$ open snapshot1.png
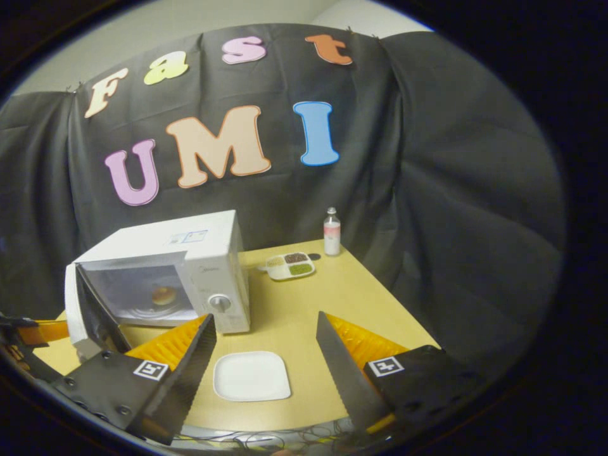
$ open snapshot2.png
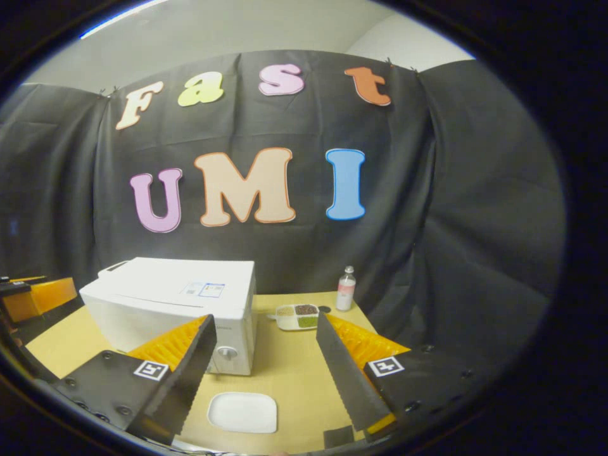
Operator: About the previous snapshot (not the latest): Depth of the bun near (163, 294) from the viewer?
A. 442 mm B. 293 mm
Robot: A
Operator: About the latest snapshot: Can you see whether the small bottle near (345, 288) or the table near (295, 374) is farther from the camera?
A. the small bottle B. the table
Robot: A
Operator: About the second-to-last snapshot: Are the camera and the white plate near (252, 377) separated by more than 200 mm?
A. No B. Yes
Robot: B
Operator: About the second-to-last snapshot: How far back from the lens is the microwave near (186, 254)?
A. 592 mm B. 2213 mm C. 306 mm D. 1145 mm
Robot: C
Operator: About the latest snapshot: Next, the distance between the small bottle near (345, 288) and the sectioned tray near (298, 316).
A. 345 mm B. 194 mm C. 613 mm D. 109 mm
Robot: B
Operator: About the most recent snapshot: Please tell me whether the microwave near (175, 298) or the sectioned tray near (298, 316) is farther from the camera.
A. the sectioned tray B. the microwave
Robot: A
